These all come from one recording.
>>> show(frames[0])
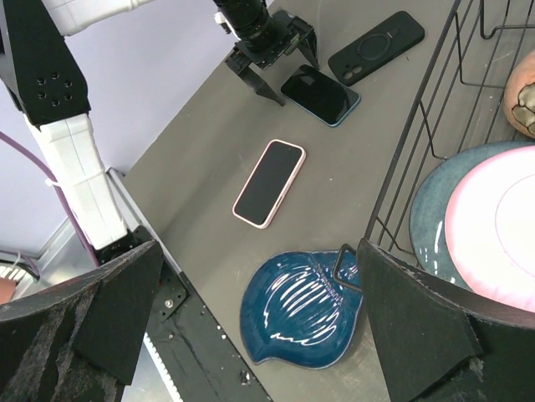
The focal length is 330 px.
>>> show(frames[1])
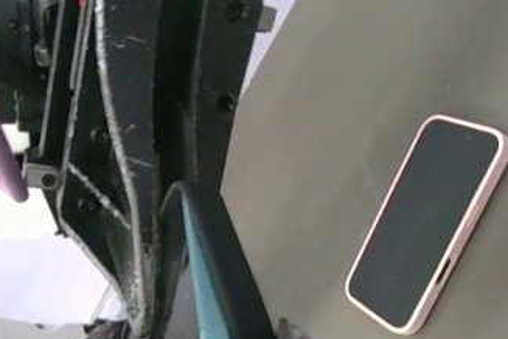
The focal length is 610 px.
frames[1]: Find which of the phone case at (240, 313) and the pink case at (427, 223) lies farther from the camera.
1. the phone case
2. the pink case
2

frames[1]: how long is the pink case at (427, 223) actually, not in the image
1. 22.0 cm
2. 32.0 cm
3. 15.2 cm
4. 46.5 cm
3

